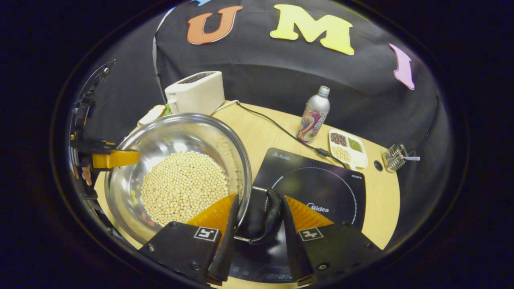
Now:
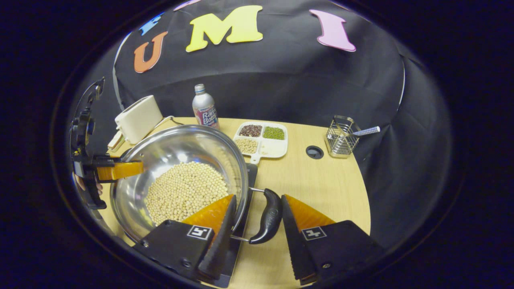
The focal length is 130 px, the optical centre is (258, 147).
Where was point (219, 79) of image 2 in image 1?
[304, 77]
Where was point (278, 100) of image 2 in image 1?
[350, 113]
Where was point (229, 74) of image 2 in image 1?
[316, 76]
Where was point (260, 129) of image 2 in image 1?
[345, 140]
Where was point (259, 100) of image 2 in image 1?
[335, 108]
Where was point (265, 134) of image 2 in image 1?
[350, 145]
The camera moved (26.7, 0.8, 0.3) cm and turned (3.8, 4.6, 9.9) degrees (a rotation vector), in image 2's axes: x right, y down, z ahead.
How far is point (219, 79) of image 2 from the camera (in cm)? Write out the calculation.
Match in image 1: (304, 77)
Lens distortion: too large to triangulate
Estimated depth ≈ 46.9 cm
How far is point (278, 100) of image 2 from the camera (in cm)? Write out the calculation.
Match in image 1: (350, 113)
Lens distortion: too large to triangulate
Estimated depth ≈ 51.3 cm
